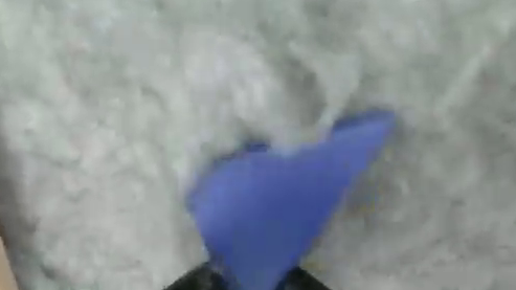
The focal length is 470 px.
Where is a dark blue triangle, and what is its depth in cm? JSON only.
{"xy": [276, 198], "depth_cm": 10.5}
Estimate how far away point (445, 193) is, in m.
0.11
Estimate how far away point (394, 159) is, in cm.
10.6
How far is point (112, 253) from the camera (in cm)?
12.2
